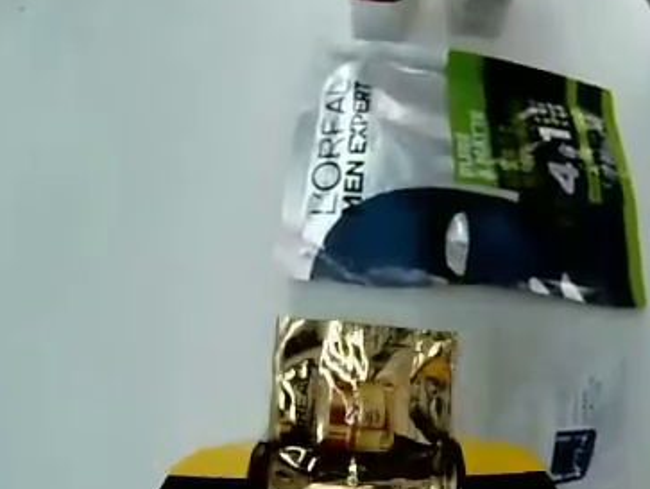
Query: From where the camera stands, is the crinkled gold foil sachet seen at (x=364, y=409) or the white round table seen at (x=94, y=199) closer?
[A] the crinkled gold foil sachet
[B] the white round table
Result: A
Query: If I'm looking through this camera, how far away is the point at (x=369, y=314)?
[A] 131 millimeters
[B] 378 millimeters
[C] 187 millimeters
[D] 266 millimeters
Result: A
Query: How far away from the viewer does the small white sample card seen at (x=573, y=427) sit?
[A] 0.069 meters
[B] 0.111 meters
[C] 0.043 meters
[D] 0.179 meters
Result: B
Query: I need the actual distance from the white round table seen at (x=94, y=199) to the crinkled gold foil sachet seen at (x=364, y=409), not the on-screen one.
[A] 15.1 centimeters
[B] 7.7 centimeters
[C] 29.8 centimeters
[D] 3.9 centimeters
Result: A
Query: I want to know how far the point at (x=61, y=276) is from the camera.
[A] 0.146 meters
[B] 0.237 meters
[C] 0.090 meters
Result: A
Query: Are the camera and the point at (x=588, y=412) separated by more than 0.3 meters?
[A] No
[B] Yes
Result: A
